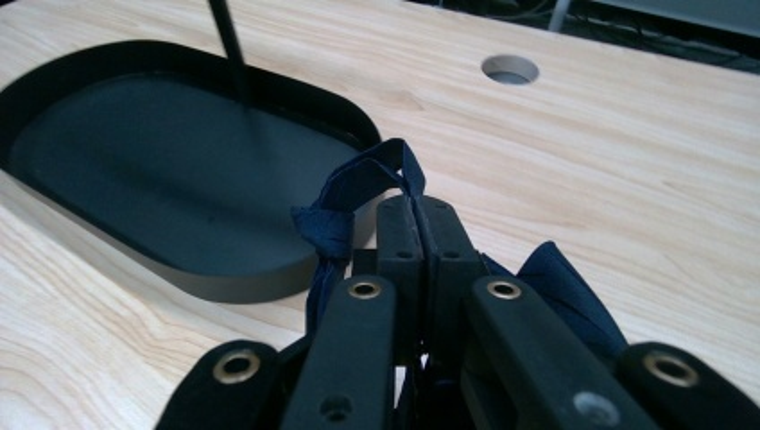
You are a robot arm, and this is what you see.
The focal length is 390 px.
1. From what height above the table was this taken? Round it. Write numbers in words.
seven inches
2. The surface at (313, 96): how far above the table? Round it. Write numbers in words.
one inch
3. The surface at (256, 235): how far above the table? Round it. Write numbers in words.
zero inches
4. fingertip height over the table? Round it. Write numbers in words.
four inches
